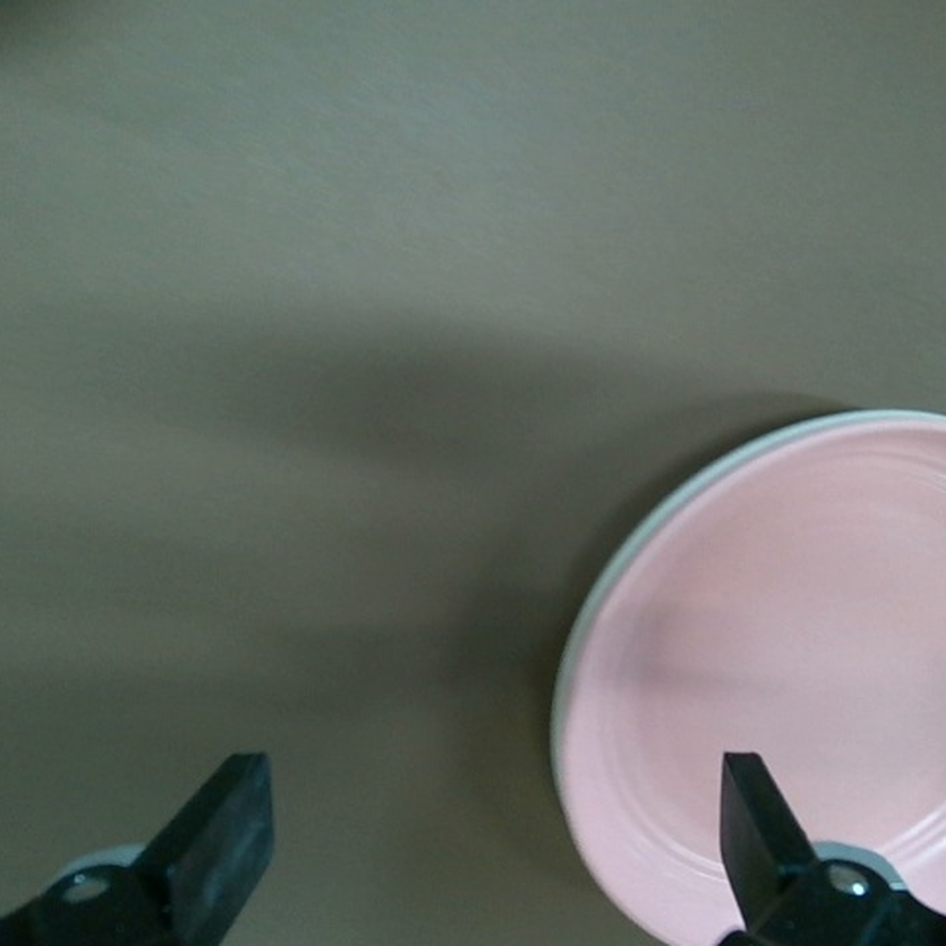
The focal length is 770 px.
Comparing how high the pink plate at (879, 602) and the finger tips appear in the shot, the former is higher.
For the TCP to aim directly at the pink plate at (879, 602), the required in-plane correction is 12.7 centimeters to the right and 1.1 centimeters up.
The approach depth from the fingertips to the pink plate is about 10.5 centimeters.
